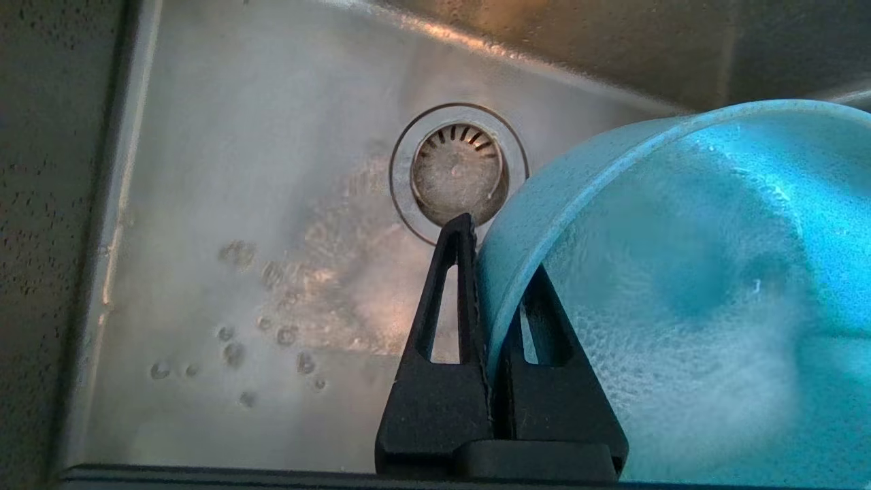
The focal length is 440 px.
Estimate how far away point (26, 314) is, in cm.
23.5
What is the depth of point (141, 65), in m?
0.28
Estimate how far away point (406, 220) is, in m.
0.34
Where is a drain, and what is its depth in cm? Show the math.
Pixel: (458, 165)
Opposite edges: (411, 228), (494, 114)
Span in the image = sqrt((494 - 411)**2 + (228 - 114)**2) = 141 px
Real span ~ 11.0 cm
Depth = focal length * real span / span in the image = 440 * 11.0 / 141 = 34.3 cm
